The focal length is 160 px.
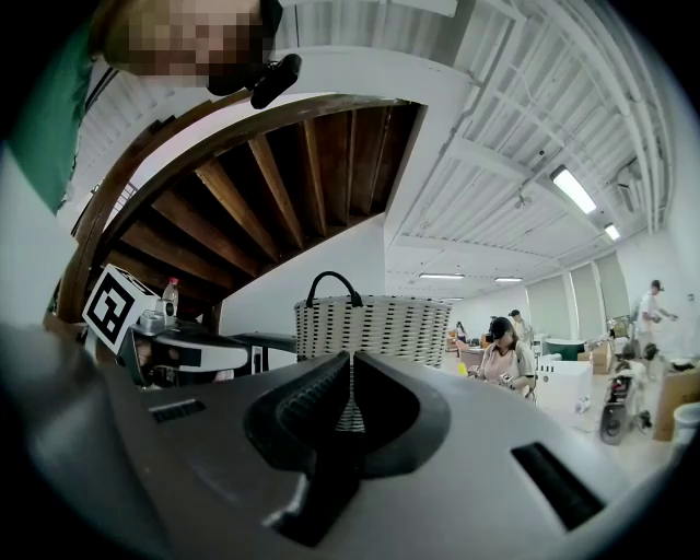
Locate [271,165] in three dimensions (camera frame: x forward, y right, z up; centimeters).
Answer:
(80.6, -47.8, 64.3)

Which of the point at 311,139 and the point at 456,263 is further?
the point at 456,263

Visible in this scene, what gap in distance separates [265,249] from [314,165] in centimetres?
82.3

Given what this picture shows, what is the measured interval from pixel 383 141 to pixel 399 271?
321.9cm

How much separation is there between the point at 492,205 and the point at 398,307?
7.934ft

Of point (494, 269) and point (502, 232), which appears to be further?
point (494, 269)

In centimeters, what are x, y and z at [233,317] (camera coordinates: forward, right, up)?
(148.8, -126.0, -44.7)

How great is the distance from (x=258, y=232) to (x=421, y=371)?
1.426 meters

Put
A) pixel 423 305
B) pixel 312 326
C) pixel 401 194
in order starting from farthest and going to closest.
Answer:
pixel 401 194 > pixel 312 326 > pixel 423 305

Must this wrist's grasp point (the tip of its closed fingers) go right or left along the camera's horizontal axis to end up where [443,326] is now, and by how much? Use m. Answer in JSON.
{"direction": "right", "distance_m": 0.205}

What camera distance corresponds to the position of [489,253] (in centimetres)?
289.1

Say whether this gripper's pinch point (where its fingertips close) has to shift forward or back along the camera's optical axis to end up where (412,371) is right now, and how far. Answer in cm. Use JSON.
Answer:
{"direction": "back", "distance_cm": 2.7}

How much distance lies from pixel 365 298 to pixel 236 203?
1.059 metres

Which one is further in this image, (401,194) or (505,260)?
(505,260)

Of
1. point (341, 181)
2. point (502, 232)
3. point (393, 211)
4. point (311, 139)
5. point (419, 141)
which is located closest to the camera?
point (311, 139)

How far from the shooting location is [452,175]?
1.421 m

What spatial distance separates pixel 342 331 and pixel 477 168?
77.87 inches

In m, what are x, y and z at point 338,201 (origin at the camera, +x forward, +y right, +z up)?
(1.471, -0.140, 0.691)

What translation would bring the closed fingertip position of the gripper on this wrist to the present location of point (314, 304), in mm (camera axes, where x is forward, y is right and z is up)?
(260, -82, -14)

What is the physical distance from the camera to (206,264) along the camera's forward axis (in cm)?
112.1

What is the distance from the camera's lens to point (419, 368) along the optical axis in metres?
0.083

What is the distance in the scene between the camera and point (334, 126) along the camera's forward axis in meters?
0.781

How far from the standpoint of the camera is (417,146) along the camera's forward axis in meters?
0.984

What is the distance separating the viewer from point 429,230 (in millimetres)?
2484

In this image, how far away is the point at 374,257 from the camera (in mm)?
1867

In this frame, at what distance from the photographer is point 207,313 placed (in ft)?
4.896

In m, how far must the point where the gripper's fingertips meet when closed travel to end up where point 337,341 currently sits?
0.224
